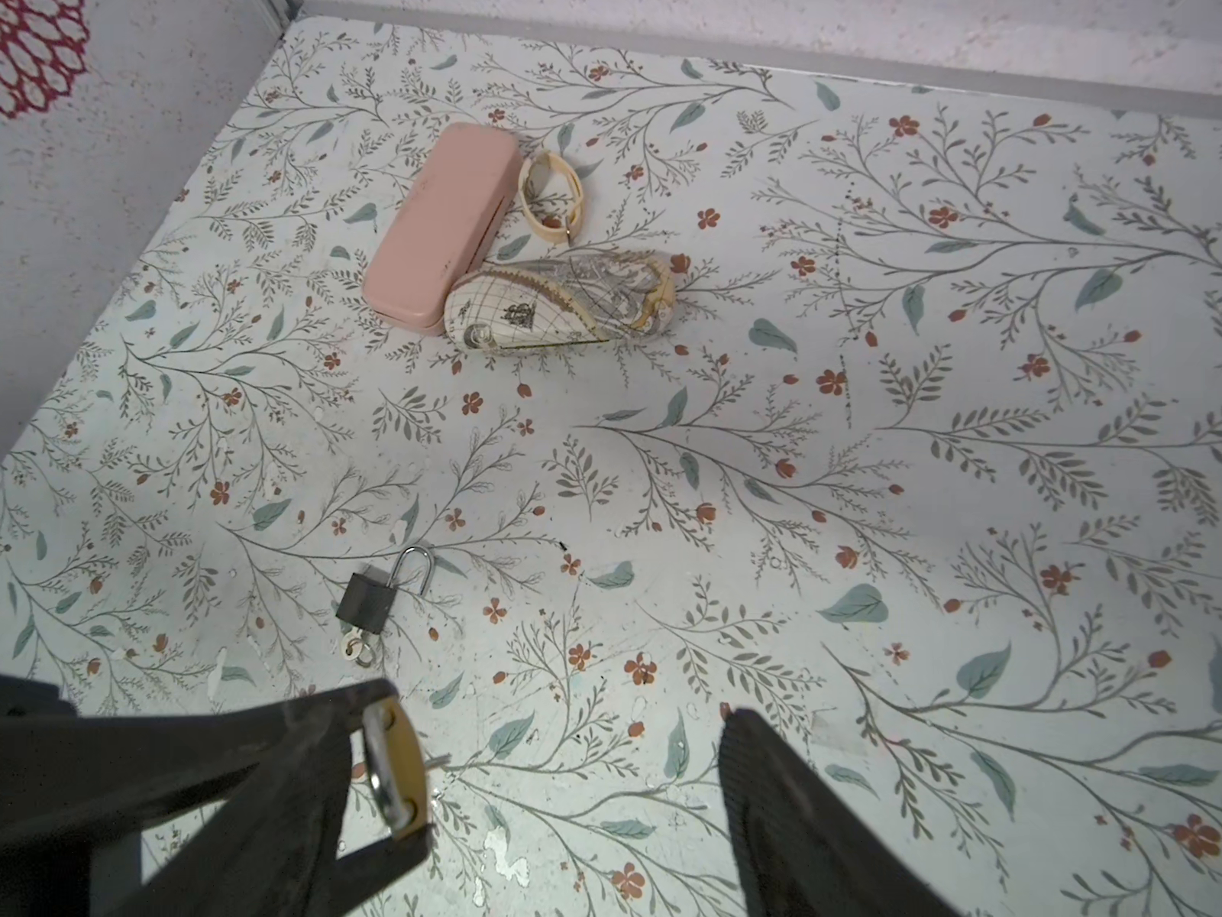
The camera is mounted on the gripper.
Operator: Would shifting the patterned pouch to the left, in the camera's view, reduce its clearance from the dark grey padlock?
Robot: yes
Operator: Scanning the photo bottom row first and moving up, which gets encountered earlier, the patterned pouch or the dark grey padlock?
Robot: the dark grey padlock
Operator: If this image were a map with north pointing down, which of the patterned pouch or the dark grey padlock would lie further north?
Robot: the dark grey padlock
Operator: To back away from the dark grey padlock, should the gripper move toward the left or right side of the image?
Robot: right
